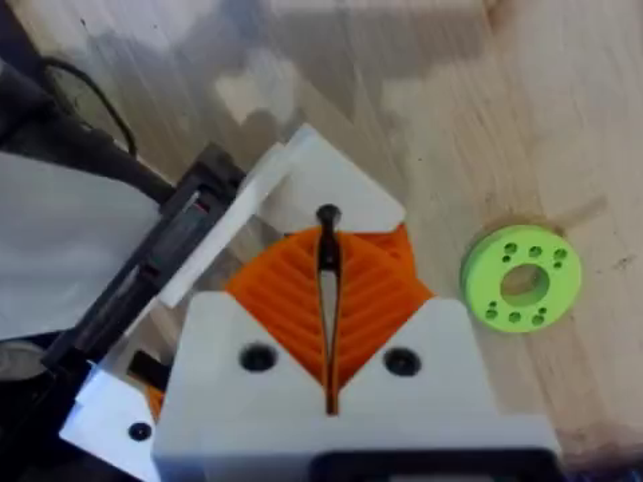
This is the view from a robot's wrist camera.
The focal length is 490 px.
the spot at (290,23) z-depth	32.4 cm
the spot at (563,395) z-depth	43.5 cm
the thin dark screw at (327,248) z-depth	18.0 cm
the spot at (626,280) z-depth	39.6 cm
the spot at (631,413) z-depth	44.2 cm
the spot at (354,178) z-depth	18.9 cm
